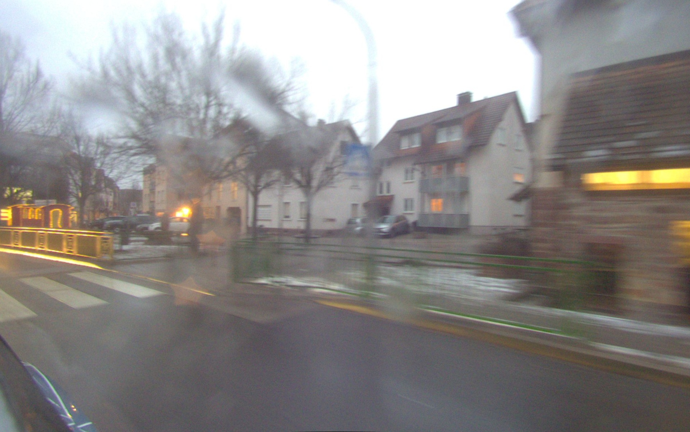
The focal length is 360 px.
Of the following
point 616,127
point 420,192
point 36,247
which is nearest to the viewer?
point 616,127

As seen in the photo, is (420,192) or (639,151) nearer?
(639,151)

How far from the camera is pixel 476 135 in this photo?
27169 mm

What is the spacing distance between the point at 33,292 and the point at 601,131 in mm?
12005

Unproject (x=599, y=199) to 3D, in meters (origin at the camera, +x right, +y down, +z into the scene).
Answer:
(5.07, -0.29, 6.98)

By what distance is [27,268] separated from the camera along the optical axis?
10907 millimetres

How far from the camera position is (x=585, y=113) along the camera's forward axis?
814 cm

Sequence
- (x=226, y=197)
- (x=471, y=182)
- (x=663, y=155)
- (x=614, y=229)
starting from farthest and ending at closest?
(x=226, y=197) > (x=471, y=182) > (x=614, y=229) > (x=663, y=155)

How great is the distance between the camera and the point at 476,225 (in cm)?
2728

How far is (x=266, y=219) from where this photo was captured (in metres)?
34.1

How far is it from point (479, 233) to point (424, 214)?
4391mm

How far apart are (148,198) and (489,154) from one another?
52288 millimetres

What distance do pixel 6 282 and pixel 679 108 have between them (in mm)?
14923

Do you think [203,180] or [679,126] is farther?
[203,180]

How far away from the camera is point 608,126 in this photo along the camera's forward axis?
7.44m

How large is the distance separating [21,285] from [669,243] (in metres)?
13.0

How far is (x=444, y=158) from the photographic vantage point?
2724cm

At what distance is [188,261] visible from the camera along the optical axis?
462 inches

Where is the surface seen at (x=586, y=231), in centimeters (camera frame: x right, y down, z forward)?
(488, 33, 708)

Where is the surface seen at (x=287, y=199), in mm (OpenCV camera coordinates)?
(-4674, -1283, 32036)

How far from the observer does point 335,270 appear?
31.9ft

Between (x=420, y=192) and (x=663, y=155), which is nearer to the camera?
(x=663, y=155)

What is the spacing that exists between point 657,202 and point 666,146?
3.24 ft
